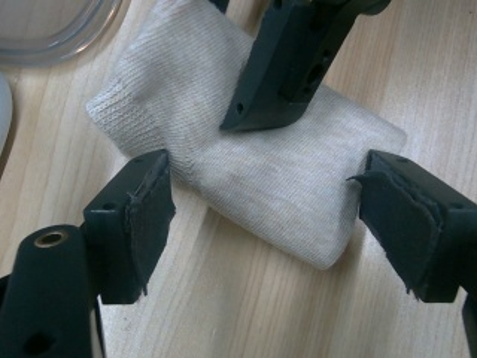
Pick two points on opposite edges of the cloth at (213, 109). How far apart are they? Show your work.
Real size ≈ 7.5 cm
Edge pixels: (126, 51), (357, 205)
Size in pixels = √((357 - 126)² + (205 - 51)²) = 278 px
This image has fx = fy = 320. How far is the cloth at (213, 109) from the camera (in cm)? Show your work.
Distance from the camera = focal length · real size / size in pixels = 320 · 7.5 / 278 = 8.6 cm
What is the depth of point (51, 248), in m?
0.06
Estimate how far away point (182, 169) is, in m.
0.10
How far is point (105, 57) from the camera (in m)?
0.14
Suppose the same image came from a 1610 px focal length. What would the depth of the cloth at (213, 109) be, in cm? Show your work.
Distance from the camera = focal length · real size / size in pixels = 1610 · 7.5 / 278 = 43.4 cm
